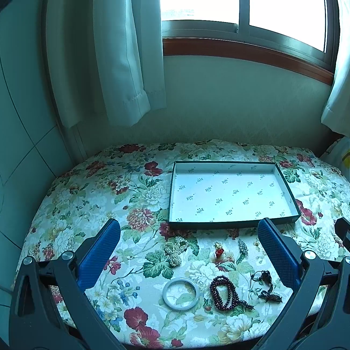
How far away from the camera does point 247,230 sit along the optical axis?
348mm

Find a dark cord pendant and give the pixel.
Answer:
[266, 277]

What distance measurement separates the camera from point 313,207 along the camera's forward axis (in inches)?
14.19

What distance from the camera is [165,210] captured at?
41.0cm

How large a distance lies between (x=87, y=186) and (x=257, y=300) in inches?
21.75

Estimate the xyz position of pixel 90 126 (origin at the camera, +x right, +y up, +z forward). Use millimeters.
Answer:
(-405, 225, 690)

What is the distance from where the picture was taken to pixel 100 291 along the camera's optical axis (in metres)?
0.256

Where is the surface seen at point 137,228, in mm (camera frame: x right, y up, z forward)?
(-92, -127, 375)

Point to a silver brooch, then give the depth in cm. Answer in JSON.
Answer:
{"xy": [242, 246], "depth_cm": 31.6}

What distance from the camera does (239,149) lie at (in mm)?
591

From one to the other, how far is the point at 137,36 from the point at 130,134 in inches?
16.51

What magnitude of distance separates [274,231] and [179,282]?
0.263 m

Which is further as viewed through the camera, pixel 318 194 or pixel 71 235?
pixel 318 194

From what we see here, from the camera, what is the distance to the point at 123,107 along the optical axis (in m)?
0.430

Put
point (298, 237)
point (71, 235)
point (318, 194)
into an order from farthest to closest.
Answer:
point (318, 194) → point (71, 235) → point (298, 237)

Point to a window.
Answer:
(243,16)

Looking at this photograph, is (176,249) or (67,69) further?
(67,69)

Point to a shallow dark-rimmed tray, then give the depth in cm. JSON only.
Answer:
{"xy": [232, 225], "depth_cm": 34.6}

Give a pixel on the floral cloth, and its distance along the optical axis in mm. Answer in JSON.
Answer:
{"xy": [86, 194], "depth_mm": 464}

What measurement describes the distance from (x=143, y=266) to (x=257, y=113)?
0.693 meters

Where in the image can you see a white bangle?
[181, 294]

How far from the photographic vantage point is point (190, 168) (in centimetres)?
50.6

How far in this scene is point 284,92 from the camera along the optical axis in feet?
1.755
